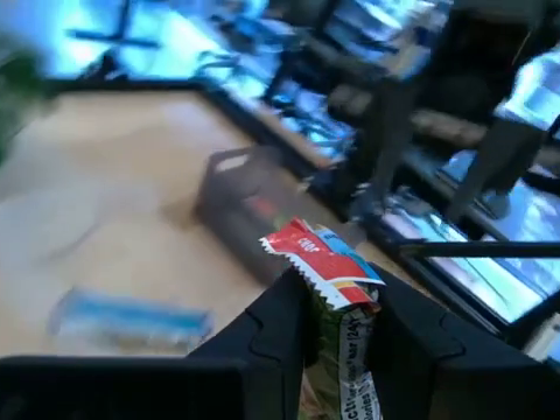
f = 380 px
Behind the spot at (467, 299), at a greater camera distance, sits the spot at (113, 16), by two hundred forty centimetres.
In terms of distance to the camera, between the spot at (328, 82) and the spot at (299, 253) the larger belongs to the spot at (328, 82).
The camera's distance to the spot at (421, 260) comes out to sixty-eight centimetres.
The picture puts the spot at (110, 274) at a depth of thirty-seven centimetres.
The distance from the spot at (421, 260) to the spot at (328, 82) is forty-nine centimetres.
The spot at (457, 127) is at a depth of twenty-six centimetres.
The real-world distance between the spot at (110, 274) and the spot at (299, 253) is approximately thirty-two centimetres.
